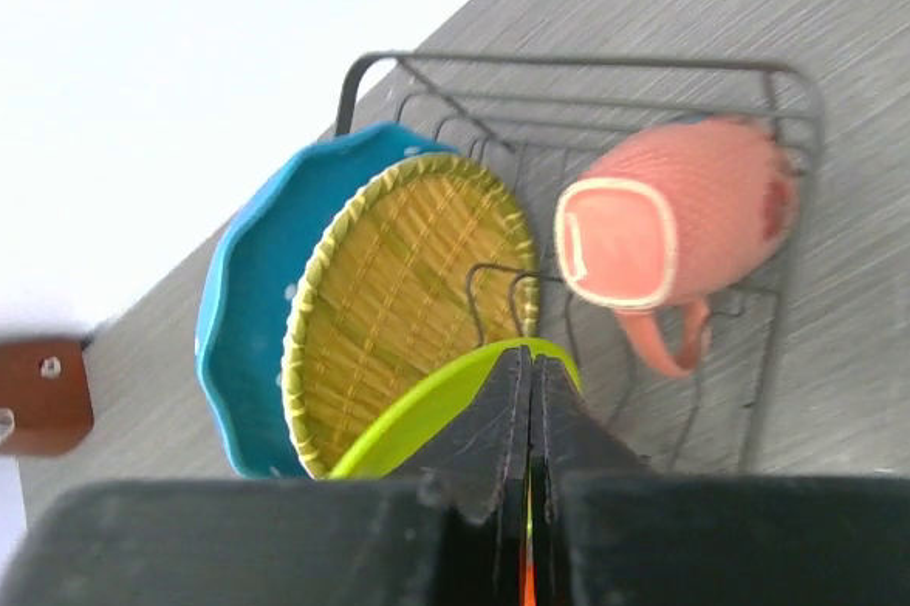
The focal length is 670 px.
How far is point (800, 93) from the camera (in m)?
0.348
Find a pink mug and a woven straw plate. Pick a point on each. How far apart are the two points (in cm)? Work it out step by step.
Pink mug: at (673, 215), depth: about 23.3 cm
Woven straw plate: at (432, 220), depth: about 32.7 cm
Difference across the image: about 10.0 cm
Depth difference = 32.7 - 23.3 = 9.4 cm
Distance = sqrt(difference across the image^2 + depth difference^2) = sqrt(10.0^2 + 9.4^2) = 13.7 cm
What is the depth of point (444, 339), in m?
0.352
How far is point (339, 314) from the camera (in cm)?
28.6
